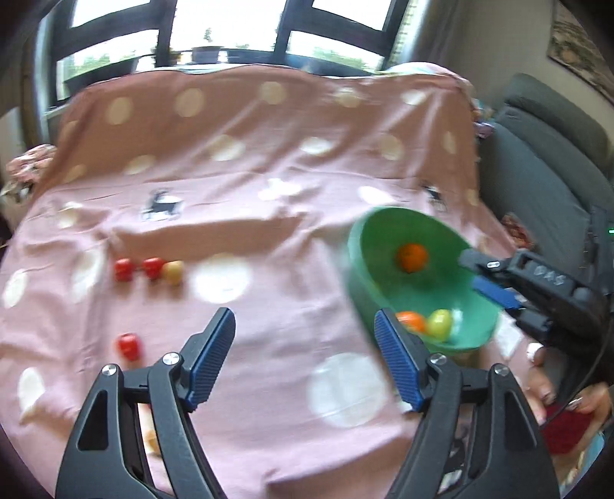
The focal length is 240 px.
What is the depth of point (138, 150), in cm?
38.7
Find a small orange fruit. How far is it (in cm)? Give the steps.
Position in the image: (412, 257)
Edge pixels: (412, 243), (412, 272)
Apparent span = 272 − 243 = 29 px
Real span ≈ 4.0 cm
Distance from the camera = focal length × real span / apparent span = 240 × 4.0 / 29 = 33.1 cm
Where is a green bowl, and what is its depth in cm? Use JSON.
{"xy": [380, 234], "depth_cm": 29.5}
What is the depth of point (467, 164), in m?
0.538
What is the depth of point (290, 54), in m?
0.903
